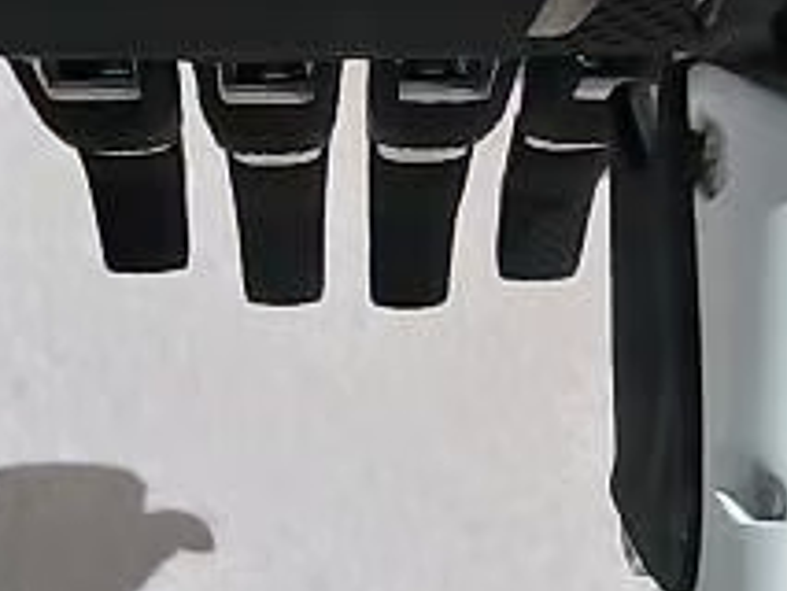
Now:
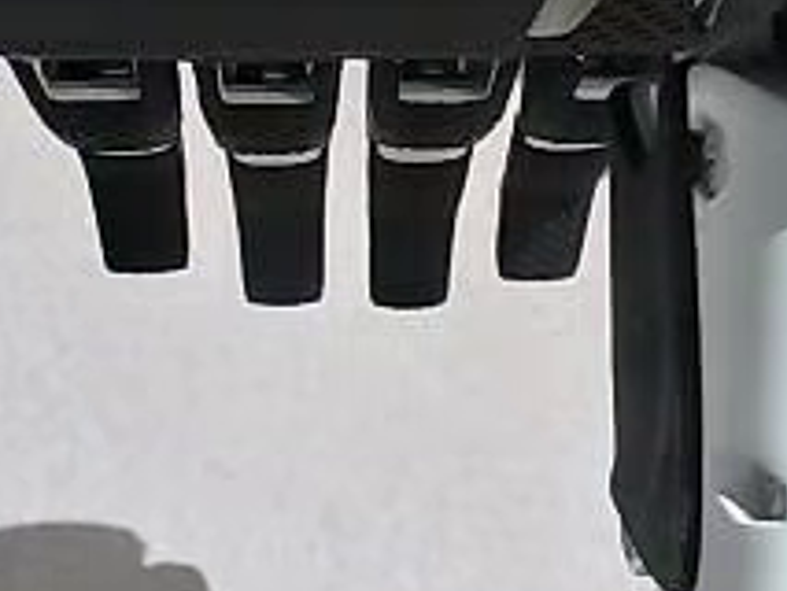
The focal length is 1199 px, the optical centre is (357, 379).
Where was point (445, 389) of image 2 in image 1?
[464, 456]
